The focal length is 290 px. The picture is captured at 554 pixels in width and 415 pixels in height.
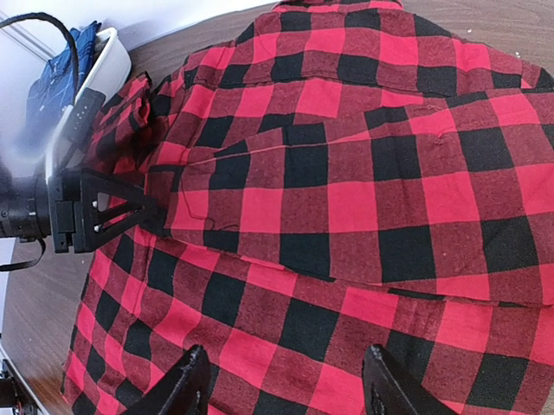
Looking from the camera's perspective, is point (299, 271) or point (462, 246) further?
point (299, 271)

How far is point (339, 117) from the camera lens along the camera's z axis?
252 millimetres

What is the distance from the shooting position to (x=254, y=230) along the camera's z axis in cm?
24.6

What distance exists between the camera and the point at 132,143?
0.33 meters

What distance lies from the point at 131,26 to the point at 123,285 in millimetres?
502

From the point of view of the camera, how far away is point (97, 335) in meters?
0.29

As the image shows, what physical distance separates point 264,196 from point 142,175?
17.6 centimetres

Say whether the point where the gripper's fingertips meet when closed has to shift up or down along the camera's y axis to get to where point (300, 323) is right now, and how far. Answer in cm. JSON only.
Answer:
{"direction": "down", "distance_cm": 3.5}

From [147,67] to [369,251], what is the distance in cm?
45.5

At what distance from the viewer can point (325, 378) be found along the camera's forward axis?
19.0cm

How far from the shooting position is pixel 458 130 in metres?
0.20

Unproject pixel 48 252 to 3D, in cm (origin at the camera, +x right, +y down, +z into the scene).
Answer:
(-40.0, 8.0, 39.1)

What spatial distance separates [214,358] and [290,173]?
0.17 metres

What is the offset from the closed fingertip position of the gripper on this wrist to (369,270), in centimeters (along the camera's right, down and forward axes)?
(6.2, -0.8, 11.1)

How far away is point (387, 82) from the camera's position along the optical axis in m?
0.24

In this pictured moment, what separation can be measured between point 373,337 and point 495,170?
154mm

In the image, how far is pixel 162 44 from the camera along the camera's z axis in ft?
1.44

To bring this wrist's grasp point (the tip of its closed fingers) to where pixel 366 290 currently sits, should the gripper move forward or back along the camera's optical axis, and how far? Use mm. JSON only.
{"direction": "forward", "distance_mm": 110}

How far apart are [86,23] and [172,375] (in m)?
0.70

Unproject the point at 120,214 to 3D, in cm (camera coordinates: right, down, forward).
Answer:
(-16.9, 1.0, 27.7)

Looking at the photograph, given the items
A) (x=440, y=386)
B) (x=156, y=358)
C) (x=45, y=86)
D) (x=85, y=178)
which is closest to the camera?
(x=440, y=386)

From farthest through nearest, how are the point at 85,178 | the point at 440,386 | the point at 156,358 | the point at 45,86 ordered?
the point at 45,86, the point at 156,358, the point at 85,178, the point at 440,386

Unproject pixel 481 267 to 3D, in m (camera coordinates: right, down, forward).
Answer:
(0.138, 0.043, 0.167)

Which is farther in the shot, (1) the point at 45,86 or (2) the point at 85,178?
(1) the point at 45,86

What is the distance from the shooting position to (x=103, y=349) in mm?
278

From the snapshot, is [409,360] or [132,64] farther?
[132,64]

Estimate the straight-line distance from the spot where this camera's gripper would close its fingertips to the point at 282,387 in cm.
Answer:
13.2
